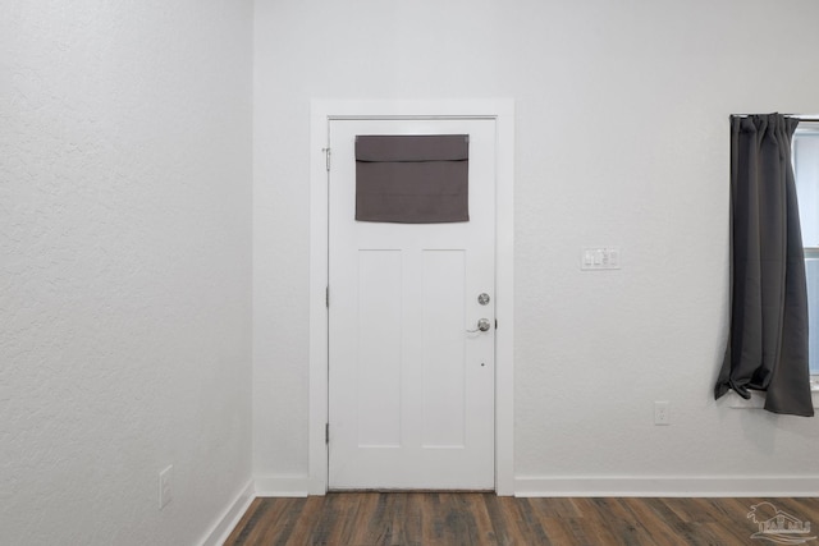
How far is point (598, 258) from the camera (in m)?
2.379
